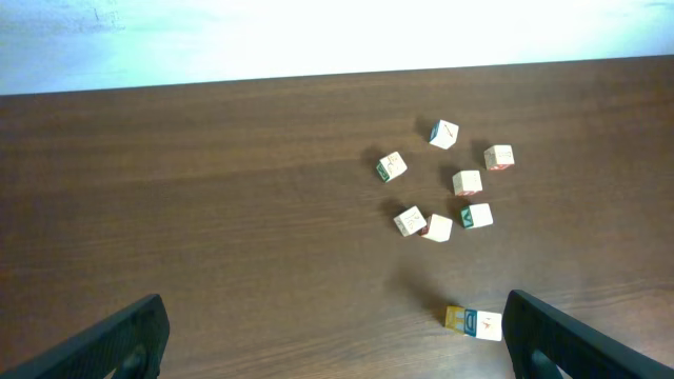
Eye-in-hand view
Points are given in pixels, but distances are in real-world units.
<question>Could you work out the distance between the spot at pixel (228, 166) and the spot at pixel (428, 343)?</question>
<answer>roughly 37 cm</answer>
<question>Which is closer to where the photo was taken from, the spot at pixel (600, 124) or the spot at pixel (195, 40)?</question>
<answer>the spot at pixel (195, 40)</answer>
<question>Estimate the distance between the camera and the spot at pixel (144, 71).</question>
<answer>roughly 48 cm</answer>
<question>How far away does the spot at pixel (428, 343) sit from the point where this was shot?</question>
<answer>roughly 47 cm</answer>
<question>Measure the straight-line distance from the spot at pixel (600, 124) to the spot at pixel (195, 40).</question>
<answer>roughly 68 cm</answer>
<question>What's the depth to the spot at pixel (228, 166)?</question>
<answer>roughly 49 cm</answer>
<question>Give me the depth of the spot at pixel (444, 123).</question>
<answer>roughly 52 cm</answer>
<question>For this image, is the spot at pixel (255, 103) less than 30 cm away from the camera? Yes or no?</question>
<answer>no</answer>
